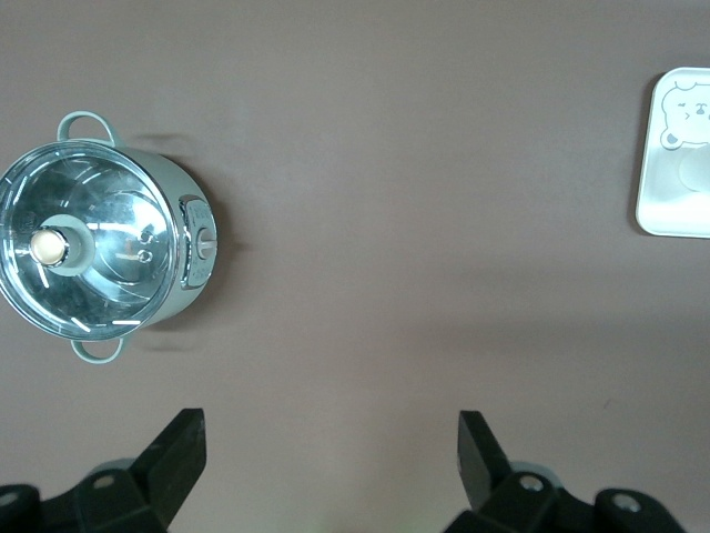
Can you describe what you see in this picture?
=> A pale electric cooking pot with a clear lid sits on a plain greyish surface, with a white tray with a cartoon animal design at the right edge and two black gripper parts at the bottom.
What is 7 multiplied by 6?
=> It's 42.
distance from camera to the tray near (667, 211)? Use centimeters. Use a full sentence.
=> The camera sees the tray near (667, 211) at a depth of 58.9 centimetres.
130 centimetres: is the surface at (54, 489) farther than that from the camera? Reply YES or NO.
=> NO
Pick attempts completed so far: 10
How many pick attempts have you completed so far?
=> I have completed 10 pick attempts so far.
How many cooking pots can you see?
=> I can see one cooking pot.
